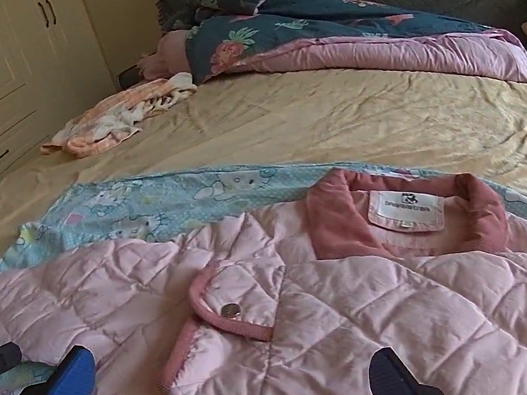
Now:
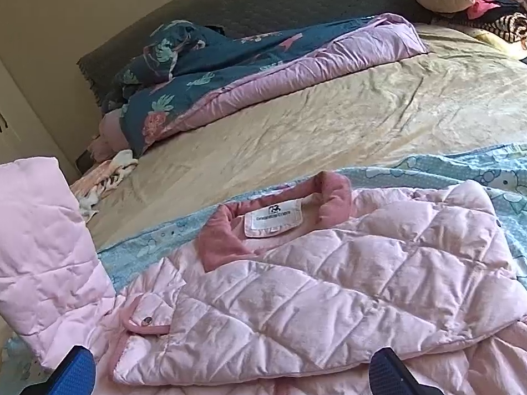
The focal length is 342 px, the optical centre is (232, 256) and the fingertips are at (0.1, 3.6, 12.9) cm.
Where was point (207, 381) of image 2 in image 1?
out of view
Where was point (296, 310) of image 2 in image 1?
[477, 364]
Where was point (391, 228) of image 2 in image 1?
out of view
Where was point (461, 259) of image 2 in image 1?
out of view
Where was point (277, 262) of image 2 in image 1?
[440, 280]
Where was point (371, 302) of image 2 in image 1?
out of view
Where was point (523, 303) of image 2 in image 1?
out of view
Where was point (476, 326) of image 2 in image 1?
out of view
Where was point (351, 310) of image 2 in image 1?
out of view
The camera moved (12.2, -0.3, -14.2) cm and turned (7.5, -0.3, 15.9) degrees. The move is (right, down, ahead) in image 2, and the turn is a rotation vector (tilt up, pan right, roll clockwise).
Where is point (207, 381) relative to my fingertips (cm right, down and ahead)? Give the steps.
Match in image 1: out of view, so can't triangulate
Estimated depth ≈ 31.5 cm
Right of the camera ≈ -2.4 cm
Down from the camera ≈ 12.1 cm
From the fingertips = (right, down, depth) - fingertips = (-2.4, 12.1, 31.5) - (0.1, 3.6, 12.9) = (-2.5, 8.5, 18.6) cm
Would closing now pinch that exact spot? no
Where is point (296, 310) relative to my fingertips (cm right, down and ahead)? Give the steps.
Match in image 1: (477, 364)
Lens distortion: too large to triangulate
Estimated depth ≈ 30.4 cm
Right of the camera = (x - centre x) × depth / focal length = (296 - 232) × 30.4 / 342 = 5.7 cm
Down from the camera = (y - centre y) × depth / focal length = (310 - 256) × 30.4 / 342 = 4.8 cm
From the fingertips = (right, down, depth) - fingertips = (5.7, 4.8, 30.4) - (0.1, 3.6, 12.9) = (5.6, 1.2, 17.5) cm
Would closing now pinch that exact spot? no
